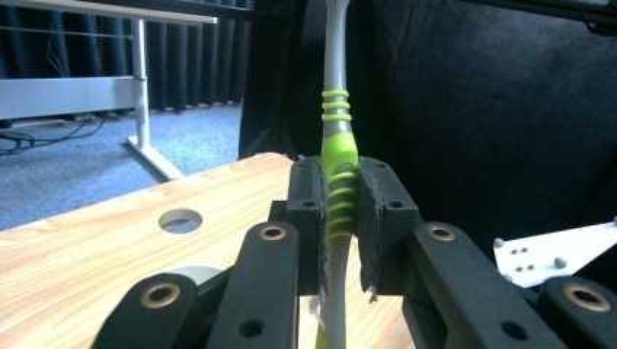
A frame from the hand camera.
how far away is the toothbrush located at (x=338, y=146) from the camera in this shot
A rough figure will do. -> Approx. 102mm
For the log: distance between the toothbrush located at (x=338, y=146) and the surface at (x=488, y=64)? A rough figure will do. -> Approx. 1128mm
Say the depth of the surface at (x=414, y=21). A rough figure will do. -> Approx. 1116mm
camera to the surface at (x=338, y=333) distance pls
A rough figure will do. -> Approx. 106mm
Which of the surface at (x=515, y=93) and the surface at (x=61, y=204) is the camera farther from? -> The surface at (x=61, y=204)
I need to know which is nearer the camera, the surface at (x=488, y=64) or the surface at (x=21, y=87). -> The surface at (x=488, y=64)
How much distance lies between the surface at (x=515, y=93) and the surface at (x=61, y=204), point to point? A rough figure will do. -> Approx. 1762mm
